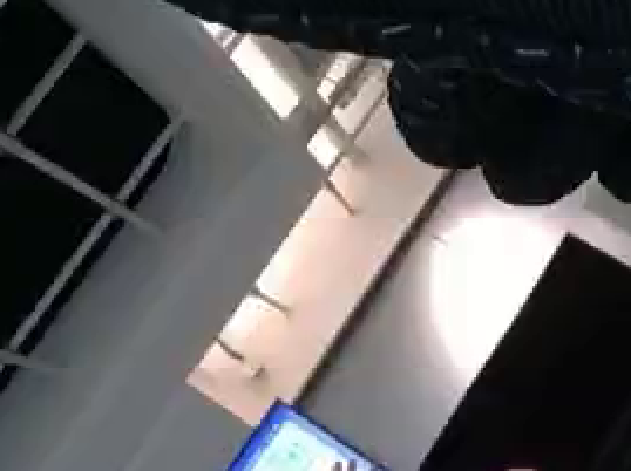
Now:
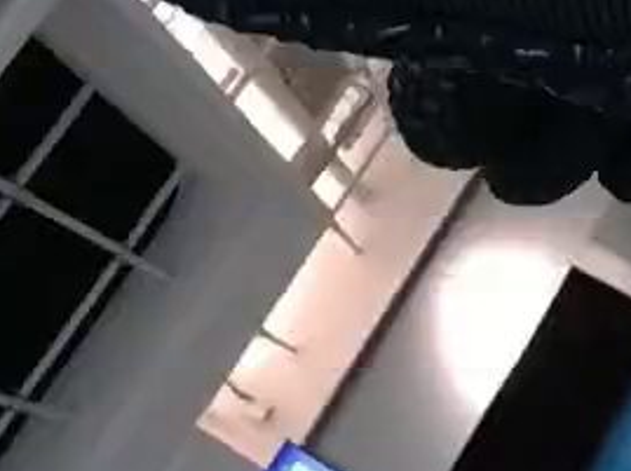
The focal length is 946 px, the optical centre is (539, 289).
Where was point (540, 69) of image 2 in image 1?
on the gripper
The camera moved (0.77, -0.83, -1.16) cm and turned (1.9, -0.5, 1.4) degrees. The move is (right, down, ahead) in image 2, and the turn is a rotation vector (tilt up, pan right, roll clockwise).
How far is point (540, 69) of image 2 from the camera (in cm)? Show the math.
Same point in image 1: it moves with the camera, so can't triangulate
Depth by eye ~ 9.7 cm
